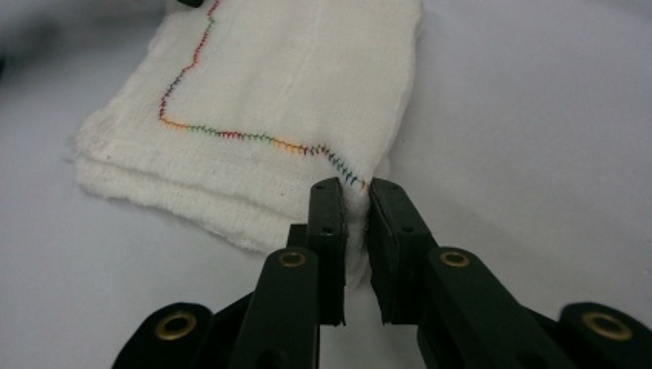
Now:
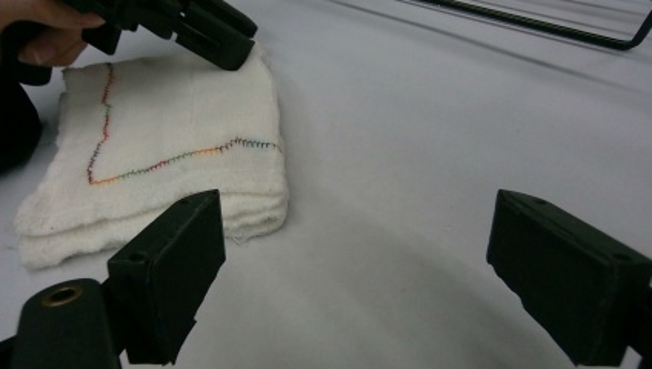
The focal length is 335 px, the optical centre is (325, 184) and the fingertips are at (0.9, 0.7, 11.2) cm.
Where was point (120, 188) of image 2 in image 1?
[185, 142]
